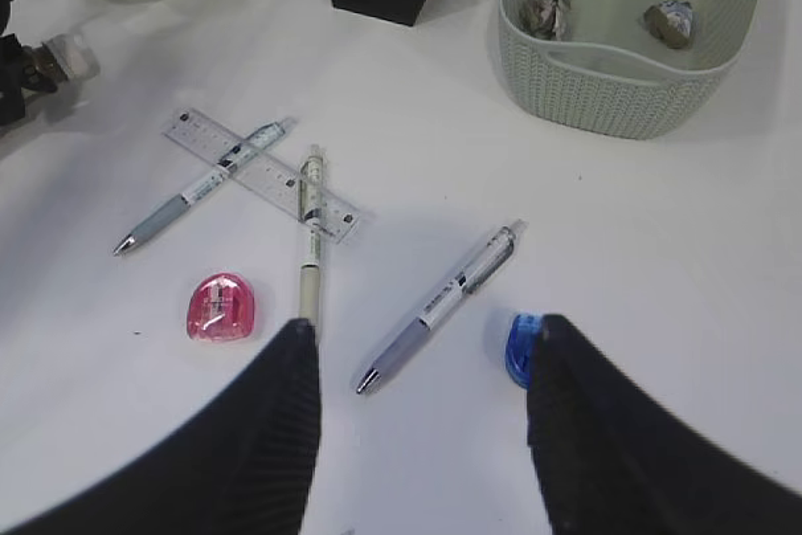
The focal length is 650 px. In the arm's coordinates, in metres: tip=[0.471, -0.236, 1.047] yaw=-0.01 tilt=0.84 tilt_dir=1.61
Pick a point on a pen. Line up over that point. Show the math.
Pen: at (498, 249)
Where the gripper would land: (440, 434)
Error right in the image ≈ 0.040 m
Error up in the image ≈ 0.110 m
Image right, in the arm's axes = (cos(yaw), sin(yaw)) = (cos(-0.01), sin(-0.01)) = (1.000, -0.010)
Image up, in the arm's axes = (-sin(yaw), cos(yaw)) = (0.010, 1.000)
Move = error right × image right + error up × image up = 0.040 × (1.000, -0.010) + 0.110 × (0.010, 1.000) = (0.041, 0.110) m
New position = tip + move = (0.471, -0.236) + (0.041, 0.110) = (0.512, -0.126) m
Distance to move = √(0.041² + 0.110²) = 0.117 m
Lined up before moving (within 0.02 m)? 0.117 ≥ 0.02, so no
